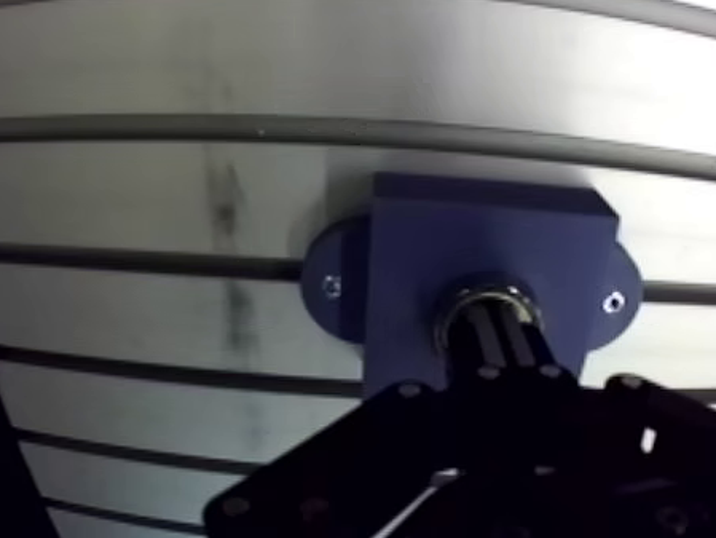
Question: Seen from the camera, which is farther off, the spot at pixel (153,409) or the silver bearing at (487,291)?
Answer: the spot at pixel (153,409)

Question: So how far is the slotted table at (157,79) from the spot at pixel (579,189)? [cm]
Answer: ~14.2 cm

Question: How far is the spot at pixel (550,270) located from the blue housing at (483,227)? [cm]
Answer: ~2.6 cm

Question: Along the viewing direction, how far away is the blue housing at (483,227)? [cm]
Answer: ~17.7 cm

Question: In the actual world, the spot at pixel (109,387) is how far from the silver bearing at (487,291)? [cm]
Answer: ~16.4 cm

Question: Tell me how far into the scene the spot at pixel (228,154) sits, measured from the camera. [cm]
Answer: ~19.4 cm

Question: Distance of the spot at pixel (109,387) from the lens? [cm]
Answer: ~24.3 cm

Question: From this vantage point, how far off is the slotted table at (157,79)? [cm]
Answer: ~18.4 cm

